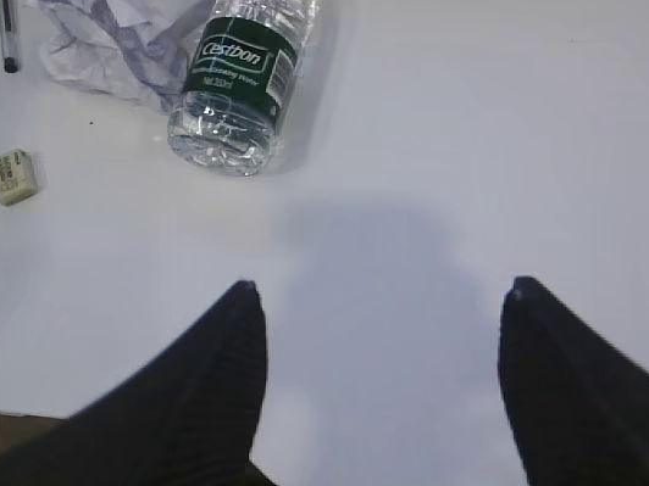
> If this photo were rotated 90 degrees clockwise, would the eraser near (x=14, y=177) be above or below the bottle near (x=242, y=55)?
above
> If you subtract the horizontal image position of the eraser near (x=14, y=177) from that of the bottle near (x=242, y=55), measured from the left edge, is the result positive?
yes
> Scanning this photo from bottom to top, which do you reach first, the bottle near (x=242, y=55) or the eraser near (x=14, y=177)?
the eraser
